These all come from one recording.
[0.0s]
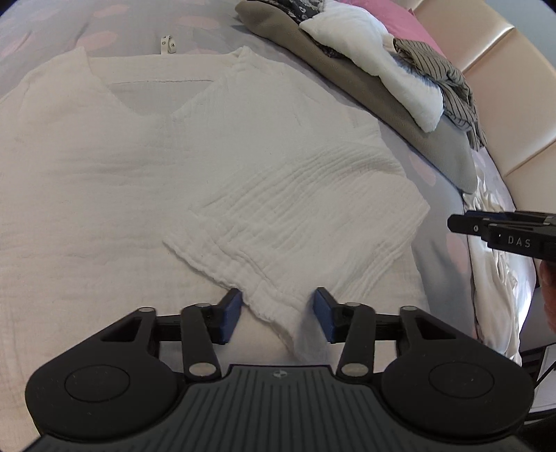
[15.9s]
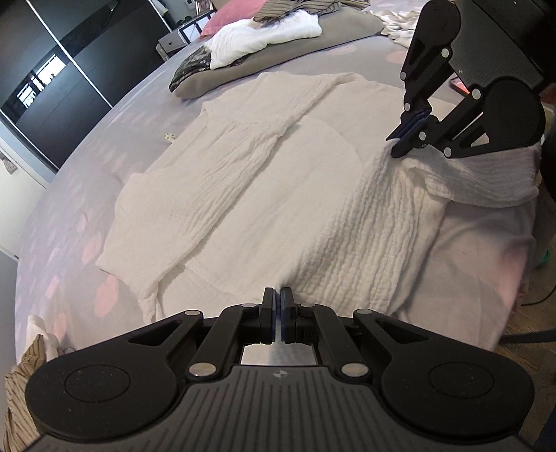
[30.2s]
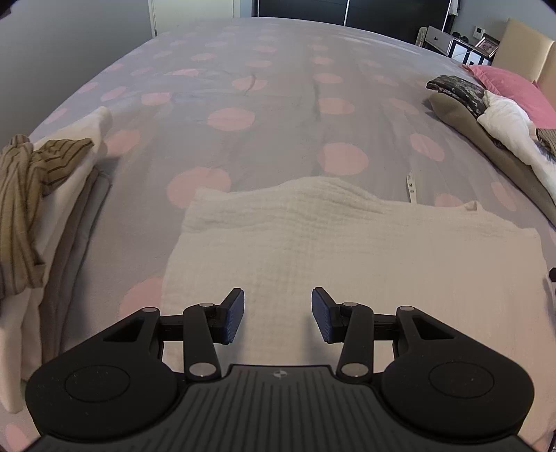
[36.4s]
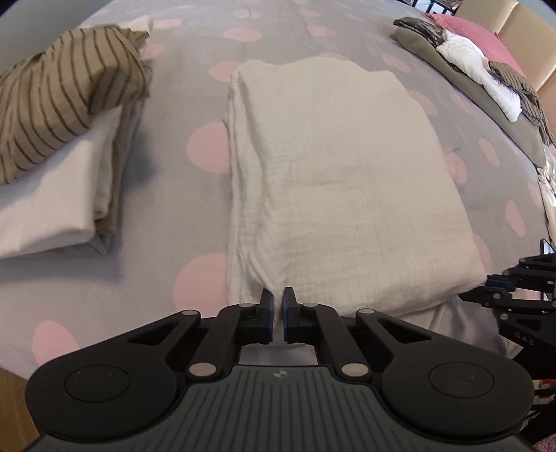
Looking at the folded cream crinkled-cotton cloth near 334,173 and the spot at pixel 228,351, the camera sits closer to the spot at pixel 228,351.
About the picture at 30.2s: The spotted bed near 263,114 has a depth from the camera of 0.384 meters.
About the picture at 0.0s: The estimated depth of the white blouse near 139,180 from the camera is 0.169 meters.
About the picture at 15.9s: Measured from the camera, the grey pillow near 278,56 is 0.505 meters away.
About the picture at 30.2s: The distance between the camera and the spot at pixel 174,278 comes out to 0.216 meters.
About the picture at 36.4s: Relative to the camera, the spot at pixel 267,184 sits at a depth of 0.186 meters.
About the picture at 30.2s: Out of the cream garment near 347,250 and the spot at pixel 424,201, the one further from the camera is the spot at pixel 424,201.
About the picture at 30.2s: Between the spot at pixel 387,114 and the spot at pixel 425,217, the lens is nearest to the spot at pixel 425,217.
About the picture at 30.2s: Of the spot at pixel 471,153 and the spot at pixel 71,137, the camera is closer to the spot at pixel 71,137.
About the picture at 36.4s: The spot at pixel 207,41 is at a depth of 0.354 meters.
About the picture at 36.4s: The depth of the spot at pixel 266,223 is 0.168 meters.
